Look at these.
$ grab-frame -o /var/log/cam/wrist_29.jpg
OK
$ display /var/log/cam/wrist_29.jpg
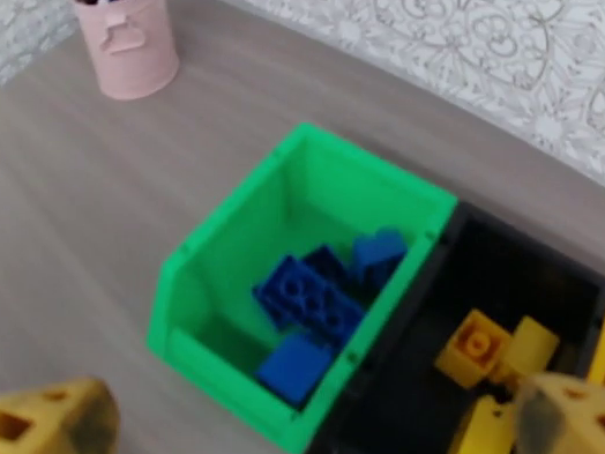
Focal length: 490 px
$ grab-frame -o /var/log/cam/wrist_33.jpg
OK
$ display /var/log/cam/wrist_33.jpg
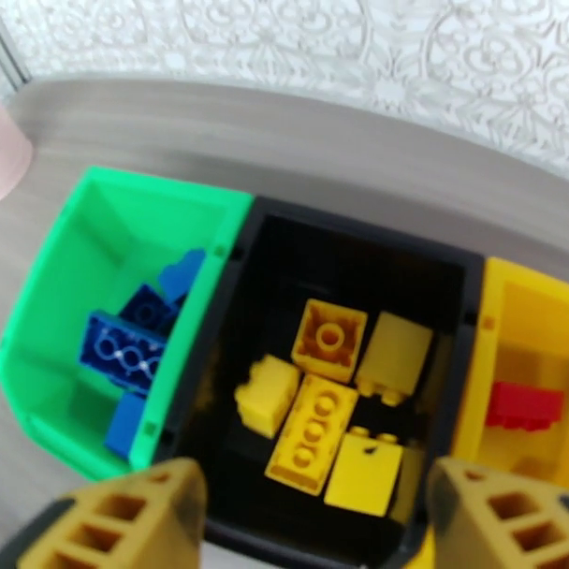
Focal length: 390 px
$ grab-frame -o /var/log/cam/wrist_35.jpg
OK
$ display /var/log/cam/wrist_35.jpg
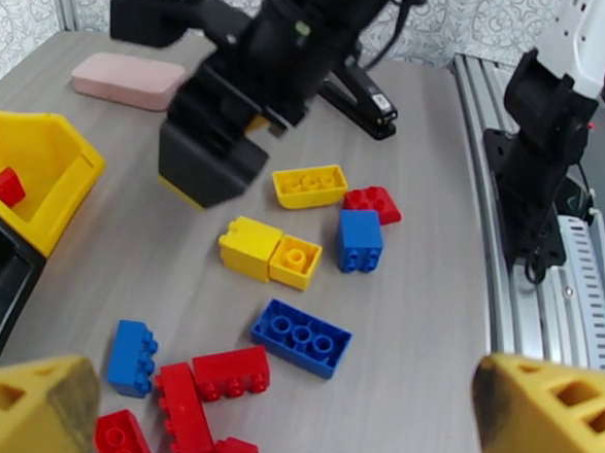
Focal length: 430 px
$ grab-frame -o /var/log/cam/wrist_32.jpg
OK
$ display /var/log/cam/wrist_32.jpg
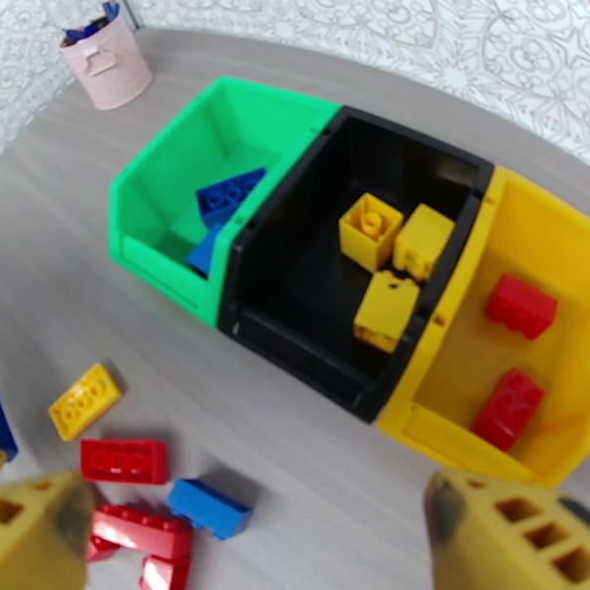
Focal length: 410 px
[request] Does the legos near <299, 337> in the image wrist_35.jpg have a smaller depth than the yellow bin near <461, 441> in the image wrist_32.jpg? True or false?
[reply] False
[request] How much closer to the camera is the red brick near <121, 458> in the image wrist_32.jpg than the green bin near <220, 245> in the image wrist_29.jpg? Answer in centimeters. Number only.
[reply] 4.0
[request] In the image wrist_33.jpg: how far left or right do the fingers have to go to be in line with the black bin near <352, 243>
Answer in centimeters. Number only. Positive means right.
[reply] +1.3
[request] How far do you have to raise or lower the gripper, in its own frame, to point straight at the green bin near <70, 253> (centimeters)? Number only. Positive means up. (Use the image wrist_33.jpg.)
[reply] +1.0
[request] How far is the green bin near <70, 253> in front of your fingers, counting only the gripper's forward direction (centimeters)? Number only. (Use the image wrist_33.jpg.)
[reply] 13.5
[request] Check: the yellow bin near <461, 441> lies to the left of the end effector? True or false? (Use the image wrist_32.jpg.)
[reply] False
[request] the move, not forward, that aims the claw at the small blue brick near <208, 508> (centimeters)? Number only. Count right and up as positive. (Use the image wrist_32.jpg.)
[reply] (-3.6, -13.0)
